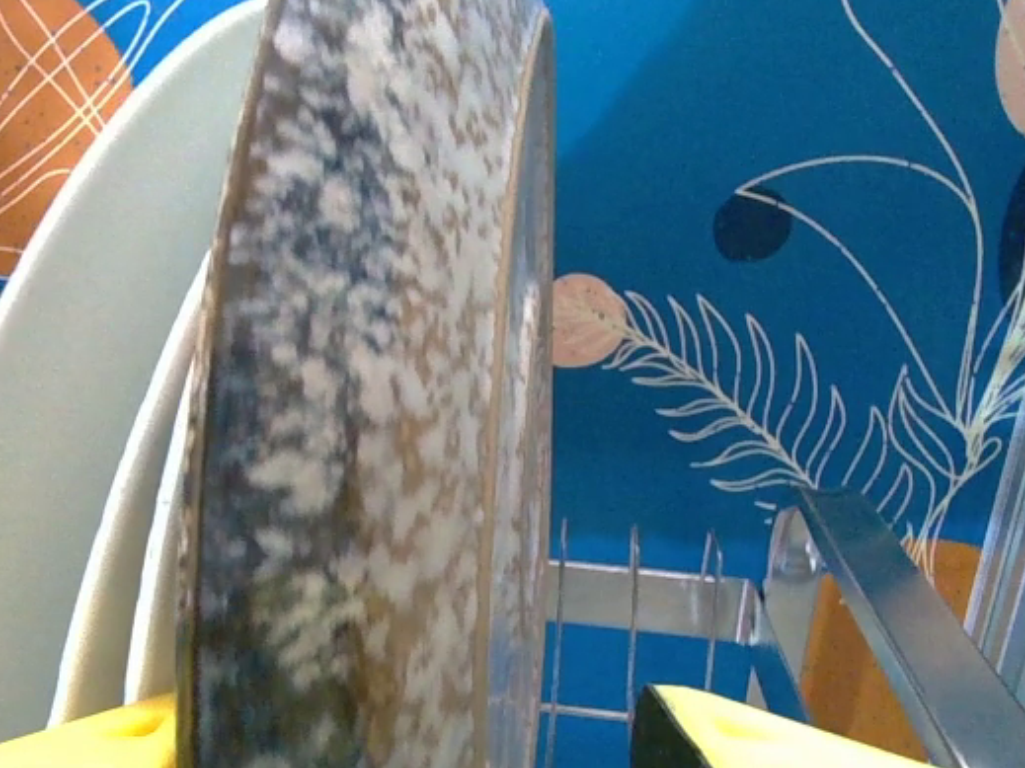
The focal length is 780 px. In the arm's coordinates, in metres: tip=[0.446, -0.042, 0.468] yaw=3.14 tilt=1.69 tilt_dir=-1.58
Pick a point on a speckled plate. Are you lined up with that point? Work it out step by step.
Speckled plate: pixel (372, 429)
Going straight down, the gripper lands at: (437, 725)
Error right in the image ~ -0.005 m
Error up in the image ~ -0.003 m
Image right, in the arm's axes = (cos(yaw), sin(yaw)) = (cos(3.14), sin(3.14)) = (-1.000, 0.002)
Image up, in the arm's axes = (-sin(yaw), cos(yaw)) = (-0.002, -1.000)
Move = error right * image right + error up * image up = -0.005 * (-1.000, 0.002) + (-0.003) * (-0.002, -1.000) = (0.005, 0.003) m
New position = tip + move = (0.446, -0.042) + (0.005, 0.003) = (0.451, -0.039) m
Length of the move = sqrt(0.005**2 + 0.003**2) = 0.006 m
Lined up (within 0.02 m)? 0.006 < 0.02, so yes
